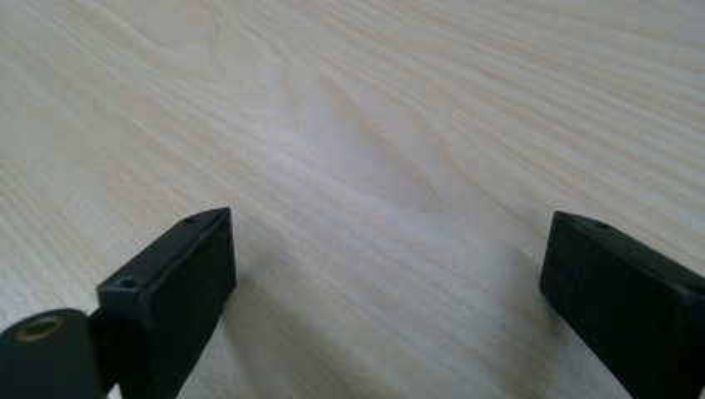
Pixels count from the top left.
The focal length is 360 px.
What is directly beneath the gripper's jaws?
A pale surface with a wood-grain pattern is beneath the jaws.

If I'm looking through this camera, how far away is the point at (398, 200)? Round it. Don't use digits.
Four inches.

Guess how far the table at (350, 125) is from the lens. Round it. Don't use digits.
Five inches.

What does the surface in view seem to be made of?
Wood or wood-look laminate

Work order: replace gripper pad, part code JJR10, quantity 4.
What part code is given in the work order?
JJR10

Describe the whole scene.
Two black gripper jaws reach in from the lower left and lower right of the view. Beyond them is a pale wood-grain surface with nothing lying on it.

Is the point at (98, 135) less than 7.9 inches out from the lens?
Yes.

